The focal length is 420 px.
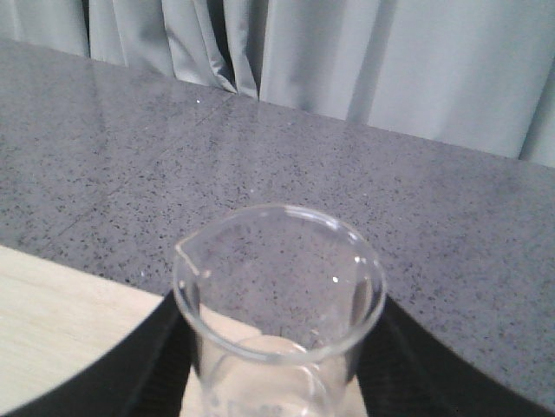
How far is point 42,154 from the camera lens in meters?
0.342

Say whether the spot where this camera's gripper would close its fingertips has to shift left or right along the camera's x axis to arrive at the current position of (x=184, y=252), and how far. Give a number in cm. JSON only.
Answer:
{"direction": "left", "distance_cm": 2.4}

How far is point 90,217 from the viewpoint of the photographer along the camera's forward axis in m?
0.284

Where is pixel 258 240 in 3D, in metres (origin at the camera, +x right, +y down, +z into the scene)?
(-0.006, 0.011, 0.113)

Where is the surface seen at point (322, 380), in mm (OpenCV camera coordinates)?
(9, 40, 94)

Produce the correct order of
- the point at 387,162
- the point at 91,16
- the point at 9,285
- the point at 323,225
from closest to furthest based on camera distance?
the point at 323,225
the point at 9,285
the point at 387,162
the point at 91,16

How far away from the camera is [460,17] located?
41.3 cm

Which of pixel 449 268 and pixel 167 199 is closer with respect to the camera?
pixel 449 268

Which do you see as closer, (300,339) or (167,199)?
(300,339)

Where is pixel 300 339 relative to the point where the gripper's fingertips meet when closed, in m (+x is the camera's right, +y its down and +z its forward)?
(0.006, 0.013, 0.020)

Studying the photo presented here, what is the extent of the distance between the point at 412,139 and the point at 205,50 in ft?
0.831

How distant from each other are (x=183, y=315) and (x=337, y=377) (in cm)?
3.7

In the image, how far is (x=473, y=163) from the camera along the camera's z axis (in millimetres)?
429

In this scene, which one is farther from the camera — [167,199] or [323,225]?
[167,199]

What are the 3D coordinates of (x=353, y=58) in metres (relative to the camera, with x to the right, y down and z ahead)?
(0.080, -0.155, 0.471)

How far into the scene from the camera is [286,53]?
1.526ft

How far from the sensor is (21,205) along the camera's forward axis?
0.286 m

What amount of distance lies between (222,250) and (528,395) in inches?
7.54

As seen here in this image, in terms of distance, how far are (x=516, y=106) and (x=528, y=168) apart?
0.210 feet

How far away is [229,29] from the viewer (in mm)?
463

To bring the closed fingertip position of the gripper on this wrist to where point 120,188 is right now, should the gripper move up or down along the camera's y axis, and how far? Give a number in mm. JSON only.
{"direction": "up", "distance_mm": 40}

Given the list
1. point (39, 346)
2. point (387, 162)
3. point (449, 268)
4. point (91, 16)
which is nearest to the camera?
point (39, 346)

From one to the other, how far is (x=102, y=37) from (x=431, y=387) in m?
0.566

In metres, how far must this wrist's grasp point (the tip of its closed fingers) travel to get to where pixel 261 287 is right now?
0.010

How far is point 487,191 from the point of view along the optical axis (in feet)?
1.259

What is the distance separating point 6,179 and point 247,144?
19.5cm

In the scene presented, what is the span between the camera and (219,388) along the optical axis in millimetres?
98
